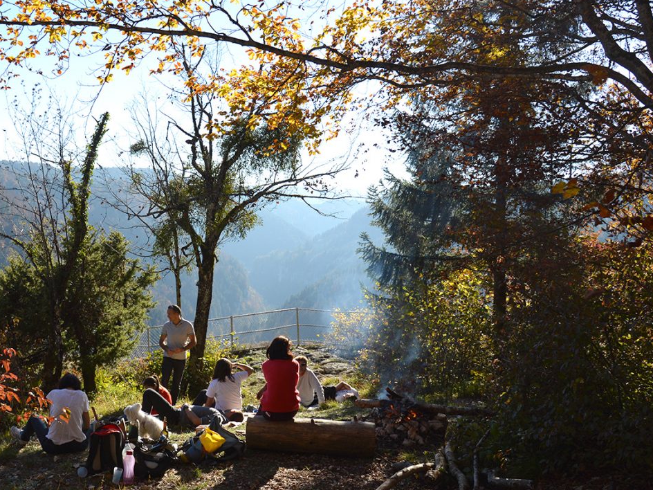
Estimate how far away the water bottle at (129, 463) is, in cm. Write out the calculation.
Edges: (129, 443), (128, 484)
Actual span ≈ 38.3 cm
Span in pixels = √((129 − 128)² + (484 − 443)²) = 41 px
Focal length ≈ 620 px
Distance from the camera = focal length × actual span ÷ span in pixels = 620 × 38.3 ÷ 41 = 579.2 cm
